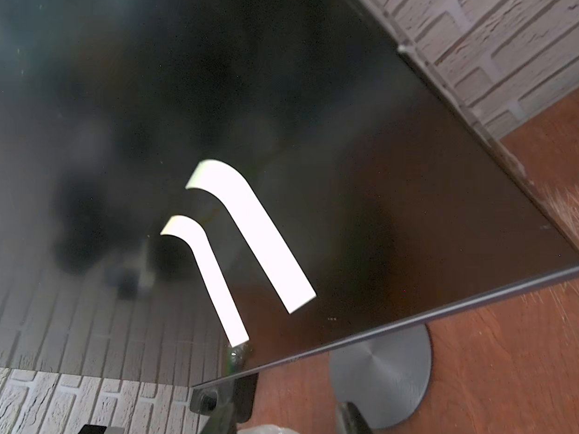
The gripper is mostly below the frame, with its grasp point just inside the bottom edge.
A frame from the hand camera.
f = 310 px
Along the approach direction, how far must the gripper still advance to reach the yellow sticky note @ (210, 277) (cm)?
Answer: The yellow sticky note @ (210, 277): 8.0 cm.
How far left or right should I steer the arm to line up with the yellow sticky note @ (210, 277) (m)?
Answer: Maybe 0.042 m to the left.
